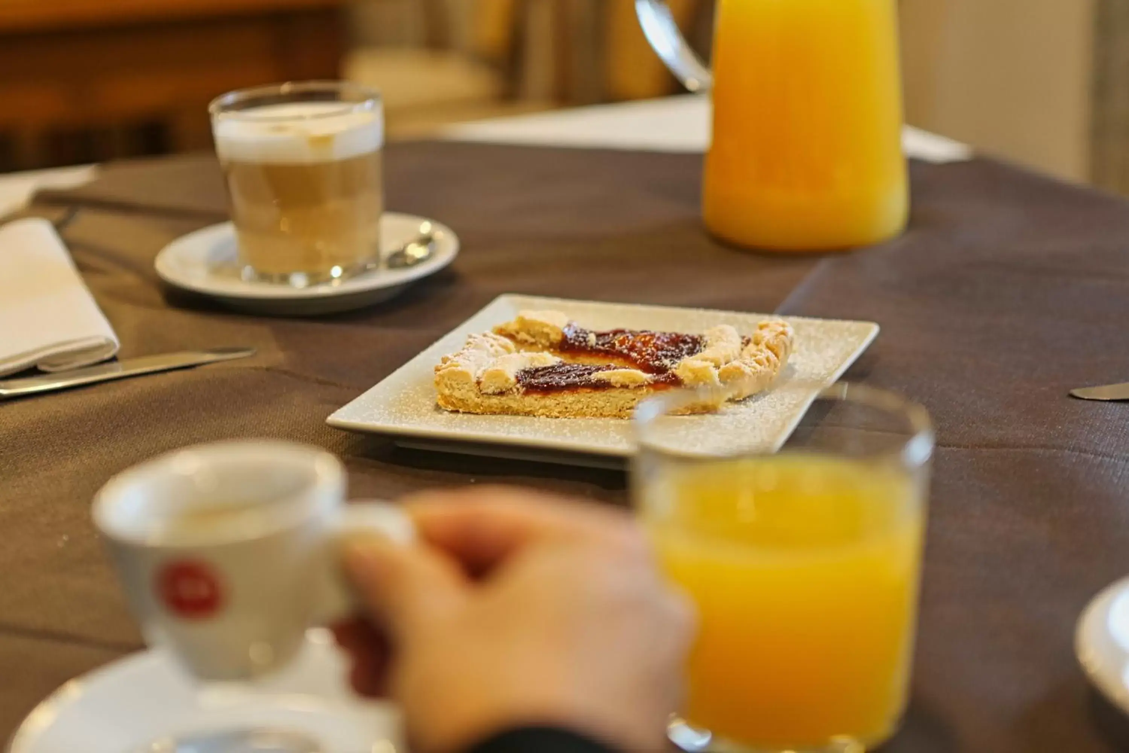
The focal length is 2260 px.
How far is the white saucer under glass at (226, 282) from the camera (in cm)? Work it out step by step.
Edge pixels: (153, 267), (459, 250)
Physical size ≈ 13.2 cm
Size in pixels = √((459 − 153)² + (267 − 250)²) = 306 px
Distance = focal length × physical size / size in pixels = 2260 × 13.2 / 306 = 97.5 cm
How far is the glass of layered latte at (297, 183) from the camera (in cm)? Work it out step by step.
Edge pixels: (300, 82), (302, 286)
Physical size ≈ 8.8 cm
Size in pixels = √((302 − 300)² + (286 − 82)²) = 204 px
Distance = focal length × physical size / size in pixels = 2260 × 8.8 / 204 = 97.5 cm
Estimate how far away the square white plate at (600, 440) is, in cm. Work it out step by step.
Edge pixels: (328, 423), (875, 326)
Physical size ≈ 19.5 cm
Size in pixels = √((875 − 328)² + (423 − 326)²) = 556 px
Distance = focal length × physical size / size in pixels = 2260 × 19.5 / 556 = 79.3 cm
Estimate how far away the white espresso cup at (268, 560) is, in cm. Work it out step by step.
Edge pixels: (95, 528), (411, 528)
Physical size ≈ 8.4 cm
Size in pixels = 411 − 95 = 316 px
Distance = focal length × physical size / size in pixels = 2260 × 8.4 / 316 = 60.1 cm
